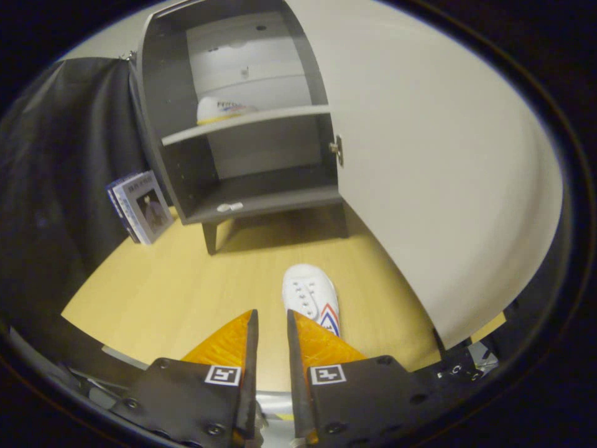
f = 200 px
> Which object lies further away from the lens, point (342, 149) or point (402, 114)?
Between point (402, 114) and point (342, 149), the one that lies farther from the camera is point (342, 149).
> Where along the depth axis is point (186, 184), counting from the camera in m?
From the look of it, point (186, 184) is 0.394 m from the camera.
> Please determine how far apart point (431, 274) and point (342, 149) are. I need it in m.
A straight line from point (431, 274) to point (342, 149) would be 0.270 m long.
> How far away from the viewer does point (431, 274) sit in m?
Measured from the camera, point (431, 274) is 0.159 m away.
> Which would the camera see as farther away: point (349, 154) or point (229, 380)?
Of point (349, 154) and point (229, 380), the more distant from the viewpoint is point (349, 154).
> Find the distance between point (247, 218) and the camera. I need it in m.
Looking through the camera, point (247, 218) is about 0.598 m away.
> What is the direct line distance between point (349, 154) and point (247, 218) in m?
Measured point to point, point (349, 154) and point (247, 218) are 0.389 m apart.
